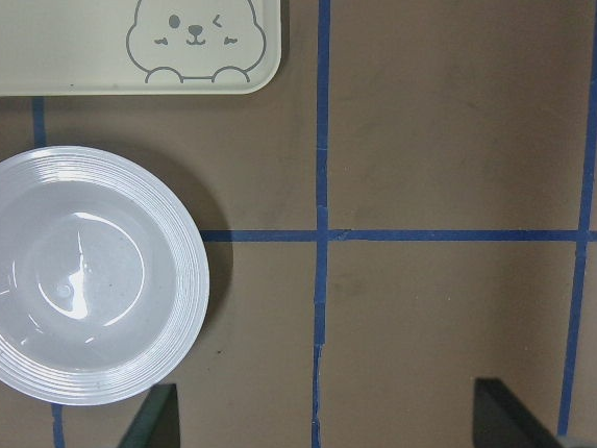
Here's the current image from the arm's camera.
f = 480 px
Operator: Were the tray at (38, 29) exchanged with an item placed at the very middle of the picture, in which direction, right or left, would the tray at (38, 29) be carried?
Robot: right
Operator: Which way should I slide the picture under the crop box to centre the tray at (38, 29), left or right?
Robot: right
